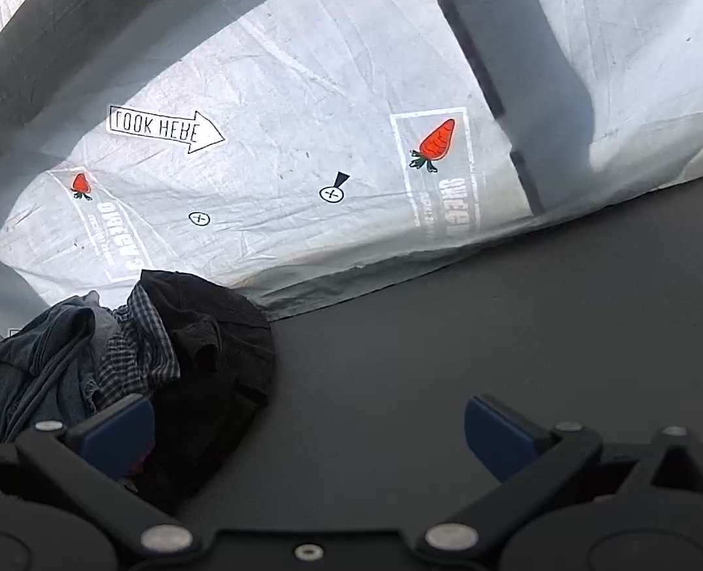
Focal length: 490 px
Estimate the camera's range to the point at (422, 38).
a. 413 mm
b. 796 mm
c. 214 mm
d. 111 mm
a.
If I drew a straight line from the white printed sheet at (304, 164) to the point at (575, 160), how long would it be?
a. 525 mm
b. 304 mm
b.
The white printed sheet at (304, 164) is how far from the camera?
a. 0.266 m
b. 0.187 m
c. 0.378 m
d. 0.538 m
d.
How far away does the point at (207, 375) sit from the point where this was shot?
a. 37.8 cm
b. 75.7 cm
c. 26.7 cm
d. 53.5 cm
d.
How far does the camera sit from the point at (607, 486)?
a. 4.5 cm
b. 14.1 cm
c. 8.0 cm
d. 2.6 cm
c.
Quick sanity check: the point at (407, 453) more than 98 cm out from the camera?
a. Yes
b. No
b.
